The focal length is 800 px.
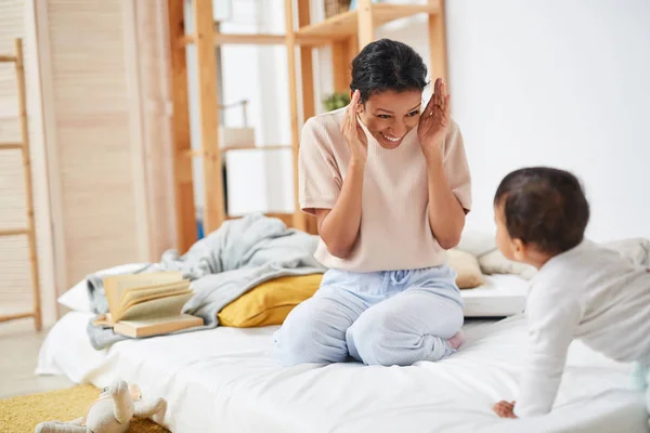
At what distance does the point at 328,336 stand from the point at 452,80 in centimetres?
166

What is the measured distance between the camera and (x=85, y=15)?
12.9 ft

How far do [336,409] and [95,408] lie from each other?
0.74 m

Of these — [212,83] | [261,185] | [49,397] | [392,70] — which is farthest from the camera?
[261,185]

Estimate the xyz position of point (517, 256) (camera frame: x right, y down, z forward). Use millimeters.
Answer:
(341, 70, 1414)

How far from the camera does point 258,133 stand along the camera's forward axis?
192 inches

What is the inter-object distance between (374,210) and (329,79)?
2.23 metres

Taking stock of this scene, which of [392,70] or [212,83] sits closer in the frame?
[392,70]

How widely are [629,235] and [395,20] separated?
4.64 ft

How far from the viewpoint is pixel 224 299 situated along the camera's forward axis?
242cm

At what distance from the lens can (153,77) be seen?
4.08 meters

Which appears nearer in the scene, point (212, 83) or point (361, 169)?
point (361, 169)

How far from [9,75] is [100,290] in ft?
5.58

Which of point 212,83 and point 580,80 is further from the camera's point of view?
point 212,83

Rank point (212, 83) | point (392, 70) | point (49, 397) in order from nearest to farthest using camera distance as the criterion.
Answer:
point (392, 70), point (49, 397), point (212, 83)

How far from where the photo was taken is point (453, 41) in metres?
3.17

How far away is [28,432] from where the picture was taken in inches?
82.1

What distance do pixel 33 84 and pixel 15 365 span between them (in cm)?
149

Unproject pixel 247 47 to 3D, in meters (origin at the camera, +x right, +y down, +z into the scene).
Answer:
(-0.48, -1.04, 4.90)

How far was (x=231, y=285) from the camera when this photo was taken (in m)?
2.49

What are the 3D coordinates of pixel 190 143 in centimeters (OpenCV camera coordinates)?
(-71, -38, 418)

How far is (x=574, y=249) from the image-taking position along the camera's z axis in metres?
1.39

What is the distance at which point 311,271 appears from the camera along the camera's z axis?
2.54 m
